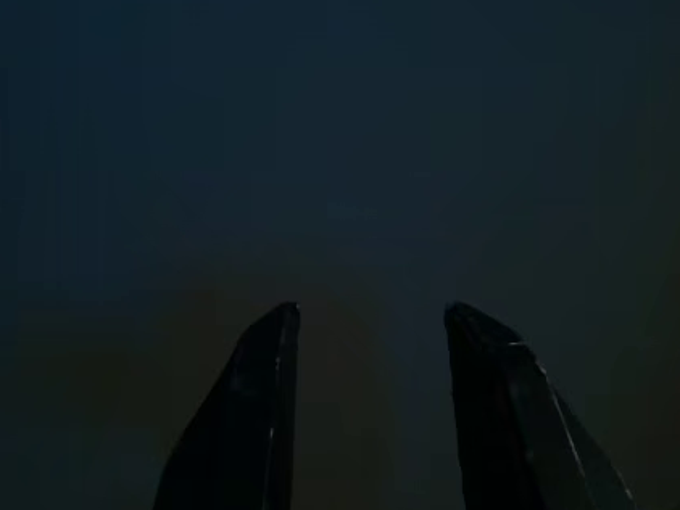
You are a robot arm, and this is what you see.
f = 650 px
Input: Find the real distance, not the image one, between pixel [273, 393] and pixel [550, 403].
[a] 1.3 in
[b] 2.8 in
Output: a
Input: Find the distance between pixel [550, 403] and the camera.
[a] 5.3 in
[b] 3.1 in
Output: b
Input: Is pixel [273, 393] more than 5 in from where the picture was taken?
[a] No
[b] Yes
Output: a
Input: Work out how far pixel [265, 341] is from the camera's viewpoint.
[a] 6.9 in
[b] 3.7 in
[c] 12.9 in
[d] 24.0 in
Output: b
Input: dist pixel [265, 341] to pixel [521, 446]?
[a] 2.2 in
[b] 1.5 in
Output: b
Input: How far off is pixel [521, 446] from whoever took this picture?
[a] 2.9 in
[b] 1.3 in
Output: a
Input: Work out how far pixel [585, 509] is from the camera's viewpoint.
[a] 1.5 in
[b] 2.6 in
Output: b
